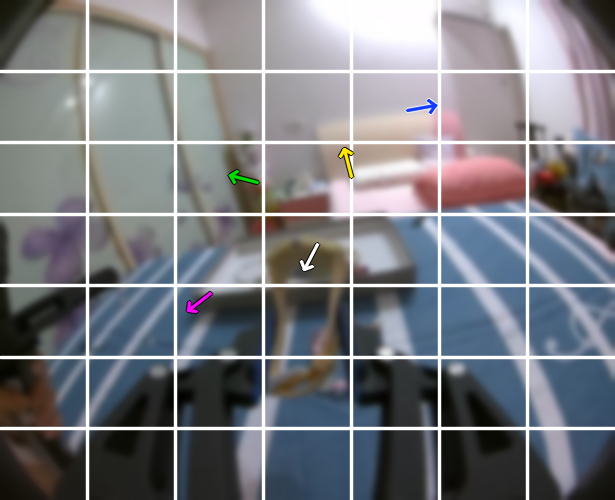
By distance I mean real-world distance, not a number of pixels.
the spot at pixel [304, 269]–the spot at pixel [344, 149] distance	2195 millimetres
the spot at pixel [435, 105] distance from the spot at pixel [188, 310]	2582 millimetres
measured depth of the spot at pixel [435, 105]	1804 millimetres
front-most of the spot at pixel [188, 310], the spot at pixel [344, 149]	the spot at pixel [188, 310]
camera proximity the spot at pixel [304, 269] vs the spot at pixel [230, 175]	the spot at pixel [304, 269]
